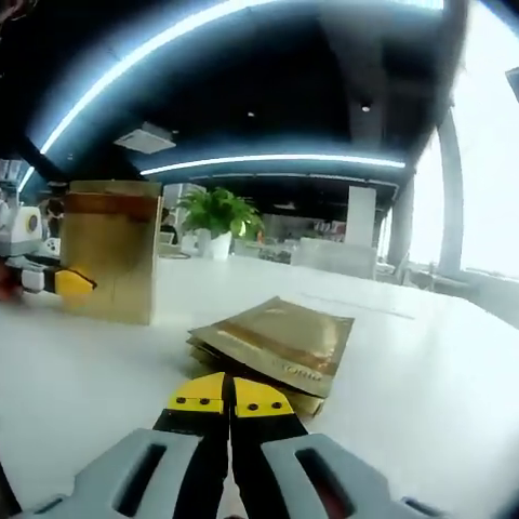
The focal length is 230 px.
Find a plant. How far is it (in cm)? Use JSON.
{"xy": [220, 211], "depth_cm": 90.5}
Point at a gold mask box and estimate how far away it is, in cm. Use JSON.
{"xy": [111, 216], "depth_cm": 22.5}
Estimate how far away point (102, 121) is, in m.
2.891
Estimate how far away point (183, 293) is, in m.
0.420
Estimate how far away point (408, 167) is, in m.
3.256
